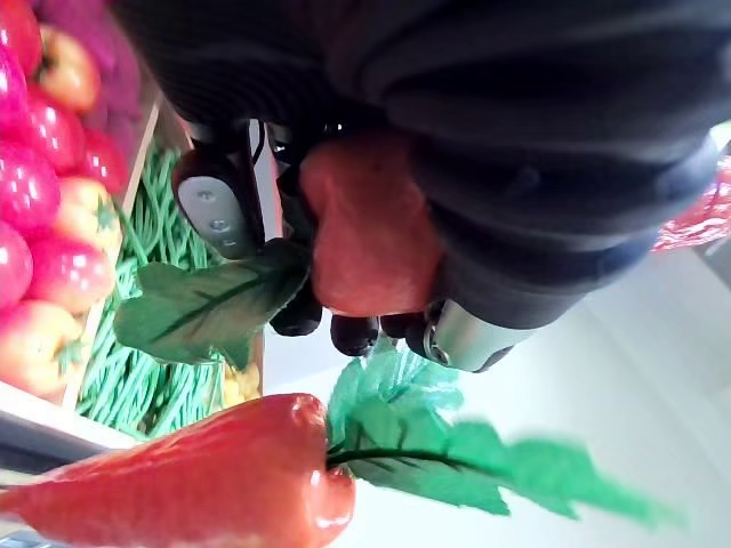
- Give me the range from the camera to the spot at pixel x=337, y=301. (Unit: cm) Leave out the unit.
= 9.0
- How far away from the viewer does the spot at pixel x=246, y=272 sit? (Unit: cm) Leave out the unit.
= 11.3
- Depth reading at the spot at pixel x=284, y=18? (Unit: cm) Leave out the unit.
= 5.7
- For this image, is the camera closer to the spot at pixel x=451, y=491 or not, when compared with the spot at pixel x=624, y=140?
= nope
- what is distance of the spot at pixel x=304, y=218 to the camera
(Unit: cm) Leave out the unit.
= 10.3
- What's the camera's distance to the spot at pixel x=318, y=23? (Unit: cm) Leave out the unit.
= 5.3
